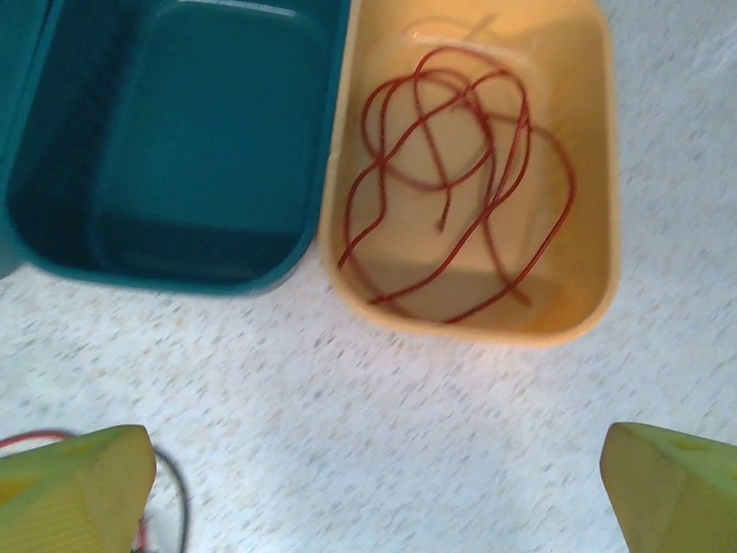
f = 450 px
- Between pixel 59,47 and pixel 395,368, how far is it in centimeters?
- The distance is about 27.0 centimetres.
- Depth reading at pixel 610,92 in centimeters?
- Close to 27.0 centimetres.
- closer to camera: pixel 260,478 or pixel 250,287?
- Closer: pixel 250,287
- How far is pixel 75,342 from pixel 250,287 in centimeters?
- Estimated: 13.5 centimetres.
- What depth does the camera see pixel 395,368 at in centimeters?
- Looks like 28.7 centimetres.
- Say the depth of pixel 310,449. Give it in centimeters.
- Its depth is about 27.1 centimetres.
